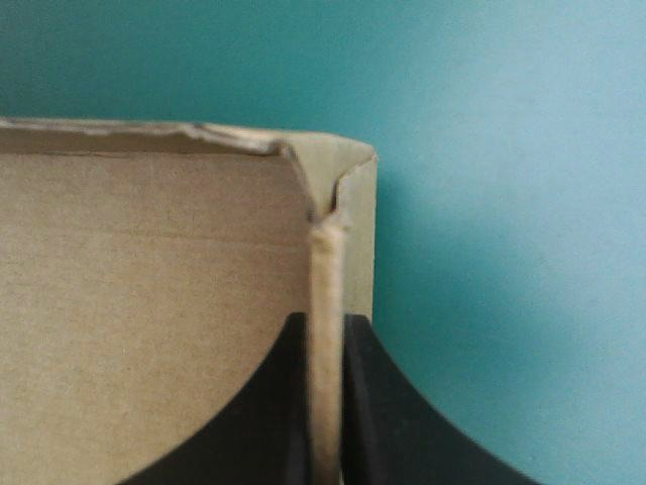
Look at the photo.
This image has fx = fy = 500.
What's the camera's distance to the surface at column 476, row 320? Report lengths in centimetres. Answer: Roughly 18.5 cm from the viewpoint.
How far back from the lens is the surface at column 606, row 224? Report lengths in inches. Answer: I'd say 6.9 in.
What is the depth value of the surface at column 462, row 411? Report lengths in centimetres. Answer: 18.4 cm or so.
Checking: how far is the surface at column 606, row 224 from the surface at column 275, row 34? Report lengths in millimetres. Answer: It's about 148 mm.
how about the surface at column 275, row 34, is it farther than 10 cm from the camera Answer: Yes
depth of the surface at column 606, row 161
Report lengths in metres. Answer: About 0.176 m from the camera.
